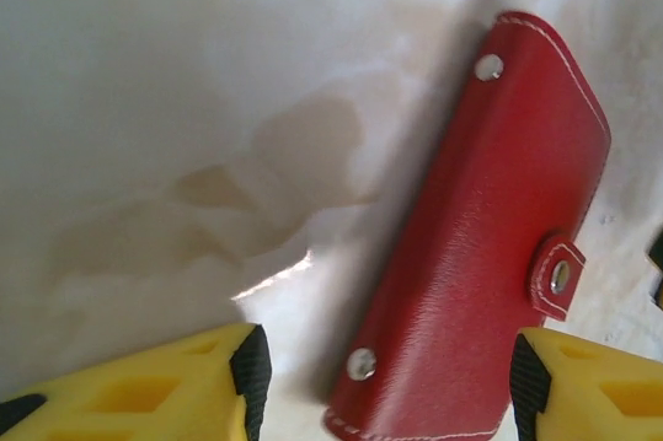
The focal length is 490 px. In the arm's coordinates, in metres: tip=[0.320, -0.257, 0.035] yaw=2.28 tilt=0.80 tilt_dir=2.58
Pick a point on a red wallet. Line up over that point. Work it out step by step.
Red wallet: pixel (485, 263)
Going straight down, the gripper lands at: (326, 310)
Offset right in the image ≈ 0.035 m
Offset up in the image ≈ 0.006 m
Image right, in the arm's axes = (cos(yaw), sin(yaw)) = (cos(2.28), sin(2.28)) = (-0.651, 0.759)
Image up, in the arm's axes = (-sin(yaw), cos(yaw)) = (-0.759, -0.651)
Move = offset right * image right + offset up * image up = 0.035 * (-0.651, 0.759) + 0.006 * (-0.759, -0.651) = (-0.027, 0.023) m
New position = tip + move = (0.320, -0.257) + (-0.027, 0.023) = (0.293, -0.234) m
Distance to move = sqrt((-0.027)^2 + 0.023^2) = 0.035 m
Lined up to begin with (within 0.02 m)? 0.035 >= 0.02, so no
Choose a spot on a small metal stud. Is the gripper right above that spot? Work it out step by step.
Small metal stud: pixel (362, 364)
Going straight down, the gripper lands at: (326, 310)
Offset right in the image ≈ 0.001 m
Offset up in the image ≈ -0.009 m
Image right, in the arm's axes = (cos(yaw), sin(yaw)) = (cos(2.28), sin(2.28)) = (-0.651, 0.759)
Image up, in the arm's axes = (-sin(yaw), cos(yaw)) = (-0.759, -0.651)
Move = offset right * image right + offset up * image up = 0.001 * (-0.651, 0.759) + (-0.009) * (-0.759, -0.651) = (0.006, 0.007) m
New position = tip + move = (0.320, -0.257) + (0.006, 0.007) = (0.326, -0.250) m
Distance to move = sqrt(0.006^2 + 0.007^2) = 0.009 m
Lined up (within 0.02 m)? 0.009 < 0.02, so yes
